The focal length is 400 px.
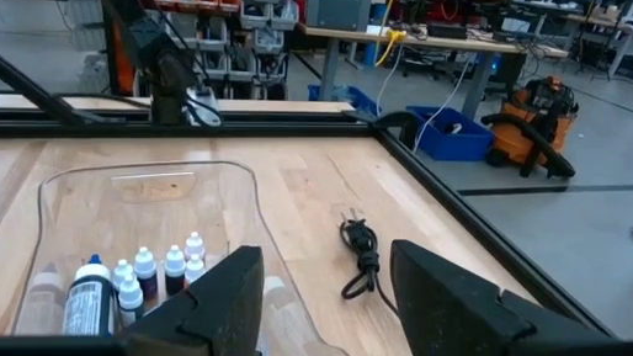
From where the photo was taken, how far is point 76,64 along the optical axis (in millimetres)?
2926

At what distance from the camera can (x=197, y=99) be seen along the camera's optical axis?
0.673 meters

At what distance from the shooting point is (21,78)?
0.509m

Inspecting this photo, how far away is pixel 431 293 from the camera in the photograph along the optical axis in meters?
0.083

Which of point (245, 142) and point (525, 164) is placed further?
point (525, 164)

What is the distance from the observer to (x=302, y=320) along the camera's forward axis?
0.326 m

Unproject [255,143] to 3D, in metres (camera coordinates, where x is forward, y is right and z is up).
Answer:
(0.638, -0.099, 0.055)

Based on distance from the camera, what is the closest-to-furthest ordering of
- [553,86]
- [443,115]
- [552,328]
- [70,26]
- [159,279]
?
[552,328], [159,279], [70,26], [553,86], [443,115]

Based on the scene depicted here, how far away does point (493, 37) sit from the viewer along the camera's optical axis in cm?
282.7

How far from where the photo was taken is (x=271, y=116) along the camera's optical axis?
71.3 centimetres

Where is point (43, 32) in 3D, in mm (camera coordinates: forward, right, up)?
(3253, -2327, 1241)

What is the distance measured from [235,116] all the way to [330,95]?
2224mm

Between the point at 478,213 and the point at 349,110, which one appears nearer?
the point at 478,213

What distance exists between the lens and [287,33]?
2173mm

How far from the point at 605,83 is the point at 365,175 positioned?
6.594 meters

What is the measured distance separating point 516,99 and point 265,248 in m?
2.805

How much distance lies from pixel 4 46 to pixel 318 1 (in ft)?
9.068

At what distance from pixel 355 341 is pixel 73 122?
0.497m

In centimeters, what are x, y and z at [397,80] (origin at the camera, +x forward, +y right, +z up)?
(406.6, 79.6, 96.8)

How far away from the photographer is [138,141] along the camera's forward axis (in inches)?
23.06

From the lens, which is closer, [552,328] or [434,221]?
[552,328]

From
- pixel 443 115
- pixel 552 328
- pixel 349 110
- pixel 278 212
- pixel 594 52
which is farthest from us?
pixel 594 52

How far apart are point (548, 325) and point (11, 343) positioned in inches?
2.77
